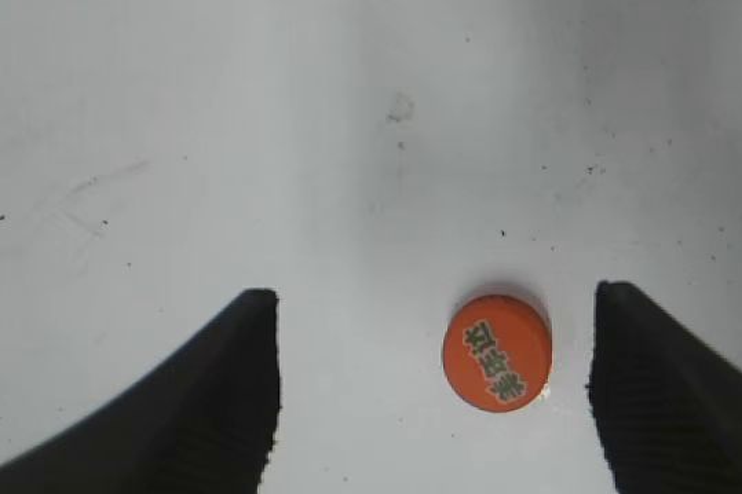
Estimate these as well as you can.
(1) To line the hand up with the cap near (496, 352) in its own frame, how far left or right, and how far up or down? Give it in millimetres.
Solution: right: 17 millimetres; down: 45 millimetres
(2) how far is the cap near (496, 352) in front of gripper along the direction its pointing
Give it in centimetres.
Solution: 5 centimetres
